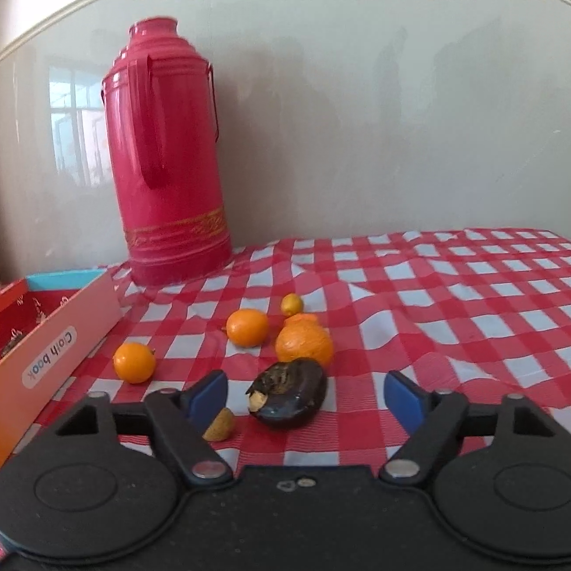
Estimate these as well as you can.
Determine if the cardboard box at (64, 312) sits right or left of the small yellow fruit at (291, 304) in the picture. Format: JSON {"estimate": "left"}
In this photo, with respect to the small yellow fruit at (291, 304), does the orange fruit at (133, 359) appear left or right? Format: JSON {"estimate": "left"}
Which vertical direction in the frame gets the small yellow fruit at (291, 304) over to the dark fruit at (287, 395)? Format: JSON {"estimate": "down"}
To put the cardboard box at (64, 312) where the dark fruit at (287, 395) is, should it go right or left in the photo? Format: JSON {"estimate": "right"}
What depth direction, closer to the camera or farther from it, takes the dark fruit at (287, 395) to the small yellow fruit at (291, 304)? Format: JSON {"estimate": "farther"}
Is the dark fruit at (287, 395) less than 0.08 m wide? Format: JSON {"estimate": true}
